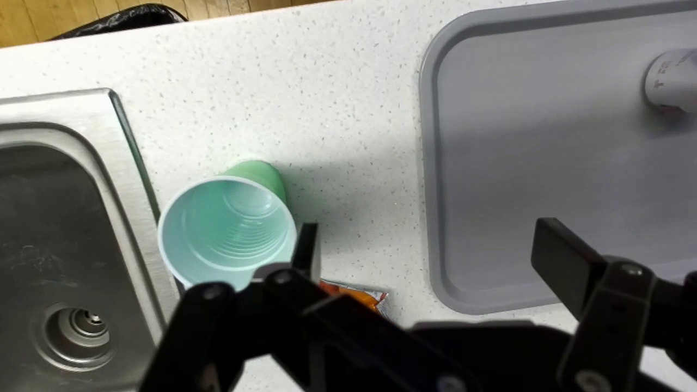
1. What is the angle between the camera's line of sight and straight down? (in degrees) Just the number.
19
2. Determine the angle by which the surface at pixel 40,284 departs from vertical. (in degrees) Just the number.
85
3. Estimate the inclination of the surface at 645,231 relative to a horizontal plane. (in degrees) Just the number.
1
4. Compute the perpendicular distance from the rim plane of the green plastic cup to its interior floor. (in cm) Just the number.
11.5
